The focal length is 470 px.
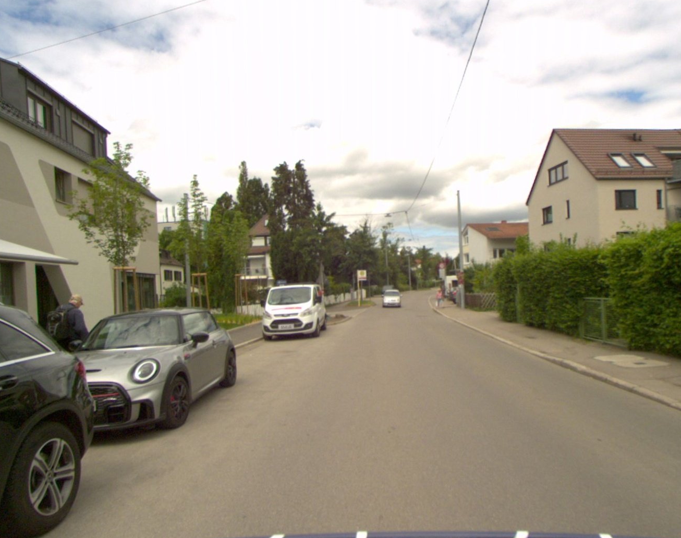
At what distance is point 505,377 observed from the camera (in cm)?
891

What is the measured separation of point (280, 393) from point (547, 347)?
8351 mm

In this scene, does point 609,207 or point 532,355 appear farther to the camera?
point 609,207

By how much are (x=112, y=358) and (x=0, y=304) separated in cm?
1190

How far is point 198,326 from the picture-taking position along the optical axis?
24.5 feet

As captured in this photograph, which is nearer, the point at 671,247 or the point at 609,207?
the point at 671,247

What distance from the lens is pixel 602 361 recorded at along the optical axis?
384 inches

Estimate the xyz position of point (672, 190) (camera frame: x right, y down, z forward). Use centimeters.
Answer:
(2209, -514, 3067)

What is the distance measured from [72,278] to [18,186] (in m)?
3.97

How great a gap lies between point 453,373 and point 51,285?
15.2m

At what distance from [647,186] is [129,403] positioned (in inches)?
1365

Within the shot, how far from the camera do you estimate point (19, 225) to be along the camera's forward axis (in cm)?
1529

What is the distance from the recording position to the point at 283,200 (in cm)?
4530

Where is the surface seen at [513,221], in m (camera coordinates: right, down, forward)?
(24.82, -6.59, 66.70)

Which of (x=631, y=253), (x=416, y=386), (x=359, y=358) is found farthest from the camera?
(x=359, y=358)

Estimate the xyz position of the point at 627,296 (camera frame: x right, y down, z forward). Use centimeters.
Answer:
(642, 64, 1023)

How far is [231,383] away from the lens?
26.9ft

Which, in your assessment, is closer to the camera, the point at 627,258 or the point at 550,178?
the point at 627,258

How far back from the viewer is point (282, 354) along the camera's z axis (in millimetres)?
13252

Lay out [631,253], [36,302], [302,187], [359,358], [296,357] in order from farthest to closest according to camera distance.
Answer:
[302,187] > [36,302] > [296,357] > [359,358] > [631,253]

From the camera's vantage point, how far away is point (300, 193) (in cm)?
4529

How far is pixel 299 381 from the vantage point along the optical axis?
896cm

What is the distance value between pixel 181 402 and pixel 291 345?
9550 mm
